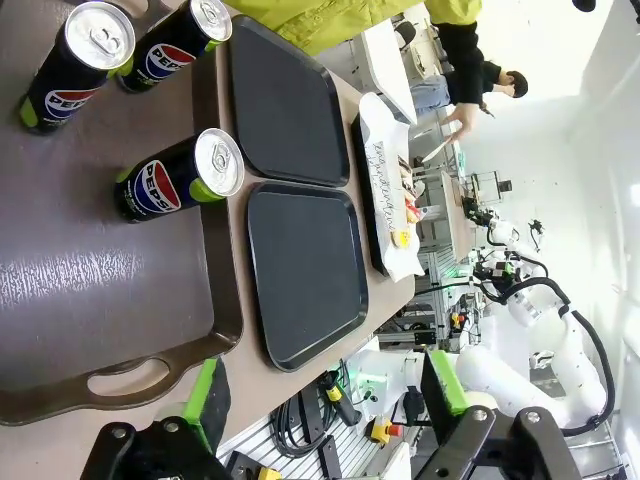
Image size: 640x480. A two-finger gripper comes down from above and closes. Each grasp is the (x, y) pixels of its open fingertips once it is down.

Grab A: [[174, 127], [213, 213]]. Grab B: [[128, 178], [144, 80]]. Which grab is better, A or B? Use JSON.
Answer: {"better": "A", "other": "misses"}

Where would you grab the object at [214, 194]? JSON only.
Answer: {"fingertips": [[179, 128], [210, 214]]}

